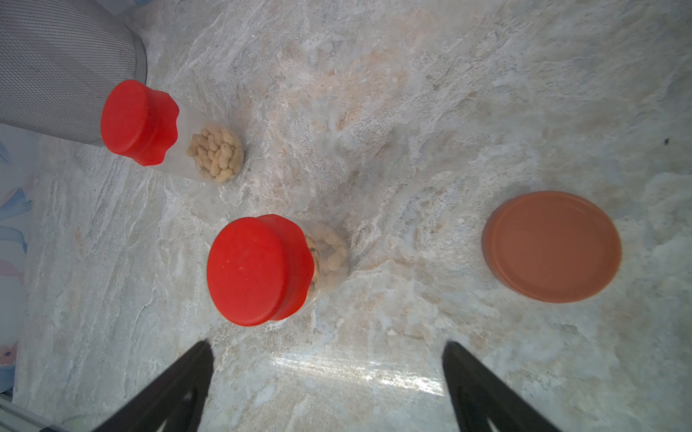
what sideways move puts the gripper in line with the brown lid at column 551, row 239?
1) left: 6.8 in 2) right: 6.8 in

2

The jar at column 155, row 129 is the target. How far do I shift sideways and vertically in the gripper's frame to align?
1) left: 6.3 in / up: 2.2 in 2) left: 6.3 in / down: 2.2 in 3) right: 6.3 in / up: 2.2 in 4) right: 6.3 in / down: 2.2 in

1

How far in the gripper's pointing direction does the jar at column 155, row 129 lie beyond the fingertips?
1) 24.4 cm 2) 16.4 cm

2

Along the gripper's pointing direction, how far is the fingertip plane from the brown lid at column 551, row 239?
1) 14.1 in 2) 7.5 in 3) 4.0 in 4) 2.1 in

3

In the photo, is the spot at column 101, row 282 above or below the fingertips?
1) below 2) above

2

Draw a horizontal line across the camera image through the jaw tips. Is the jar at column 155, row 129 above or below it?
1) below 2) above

2

